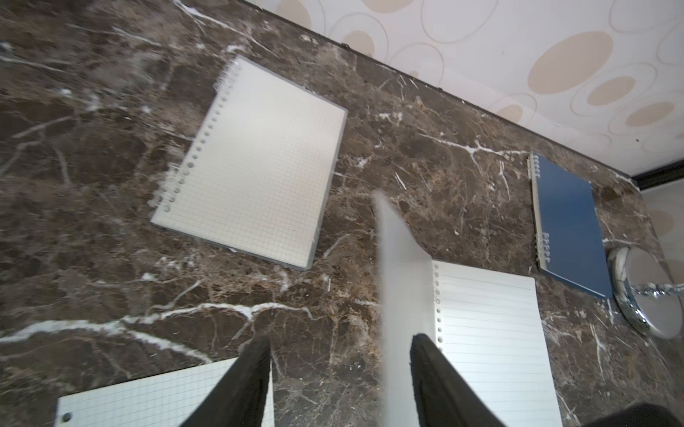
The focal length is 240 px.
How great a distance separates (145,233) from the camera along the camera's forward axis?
8.60 inches

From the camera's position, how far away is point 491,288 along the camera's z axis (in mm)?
325

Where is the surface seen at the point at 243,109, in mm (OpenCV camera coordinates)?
(-116, -115, 287)

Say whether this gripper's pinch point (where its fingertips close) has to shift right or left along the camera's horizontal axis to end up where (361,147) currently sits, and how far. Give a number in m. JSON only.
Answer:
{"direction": "right", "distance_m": 0.029}

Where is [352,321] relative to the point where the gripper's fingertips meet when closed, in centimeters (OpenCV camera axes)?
(1.3, 5.7, 15.8)

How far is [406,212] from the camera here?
12.56 inches

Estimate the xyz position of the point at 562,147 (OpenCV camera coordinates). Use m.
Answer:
(0.467, -0.128, 0.503)

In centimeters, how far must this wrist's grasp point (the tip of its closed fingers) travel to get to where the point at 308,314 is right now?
15.6

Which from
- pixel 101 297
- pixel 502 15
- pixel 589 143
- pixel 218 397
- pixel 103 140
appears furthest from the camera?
pixel 589 143

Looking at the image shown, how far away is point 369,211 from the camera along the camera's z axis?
11.87 inches

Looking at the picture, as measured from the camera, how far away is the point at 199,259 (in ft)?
0.741

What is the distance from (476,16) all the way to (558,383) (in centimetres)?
49.3

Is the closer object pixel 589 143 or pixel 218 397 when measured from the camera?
pixel 218 397

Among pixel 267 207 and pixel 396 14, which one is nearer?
pixel 267 207

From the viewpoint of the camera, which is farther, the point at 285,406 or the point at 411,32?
the point at 411,32

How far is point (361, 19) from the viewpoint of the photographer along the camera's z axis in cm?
37.7

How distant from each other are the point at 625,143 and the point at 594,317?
39.8 cm

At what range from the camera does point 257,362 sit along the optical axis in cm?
8.1

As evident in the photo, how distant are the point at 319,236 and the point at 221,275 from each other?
10.4cm

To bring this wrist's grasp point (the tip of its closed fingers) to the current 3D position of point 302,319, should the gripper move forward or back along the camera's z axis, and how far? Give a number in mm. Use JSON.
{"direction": "forward", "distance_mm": 143}

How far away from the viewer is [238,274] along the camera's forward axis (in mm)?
233

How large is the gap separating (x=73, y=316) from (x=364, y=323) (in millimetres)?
245

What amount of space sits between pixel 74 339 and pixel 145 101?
213 millimetres

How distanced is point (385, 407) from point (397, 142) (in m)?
0.302

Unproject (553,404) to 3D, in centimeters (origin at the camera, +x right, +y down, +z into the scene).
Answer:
(26.8, 22.6, 30.0)

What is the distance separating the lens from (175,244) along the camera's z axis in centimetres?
22.3

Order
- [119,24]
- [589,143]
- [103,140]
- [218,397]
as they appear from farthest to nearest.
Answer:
[589,143] → [119,24] → [103,140] → [218,397]
